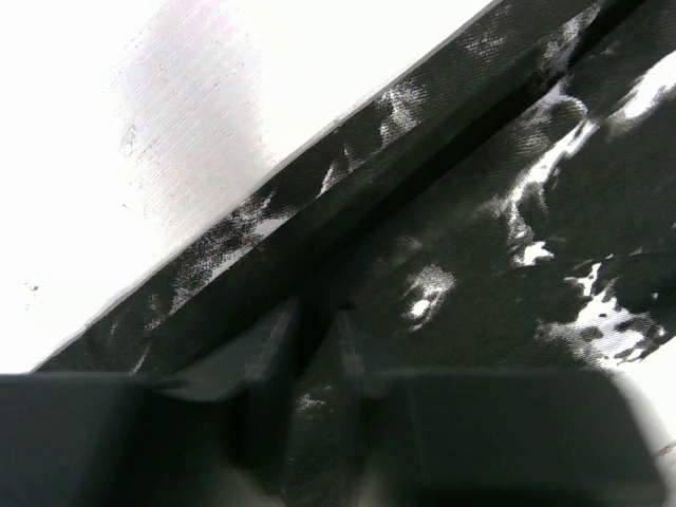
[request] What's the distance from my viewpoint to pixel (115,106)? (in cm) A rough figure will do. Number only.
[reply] 11
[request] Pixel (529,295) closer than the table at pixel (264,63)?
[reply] Nope
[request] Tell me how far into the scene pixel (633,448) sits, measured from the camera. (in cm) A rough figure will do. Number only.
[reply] 3
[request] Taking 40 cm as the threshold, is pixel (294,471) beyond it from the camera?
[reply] Nope
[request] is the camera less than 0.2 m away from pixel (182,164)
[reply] Yep
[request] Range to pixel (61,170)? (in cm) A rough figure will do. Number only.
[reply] 11
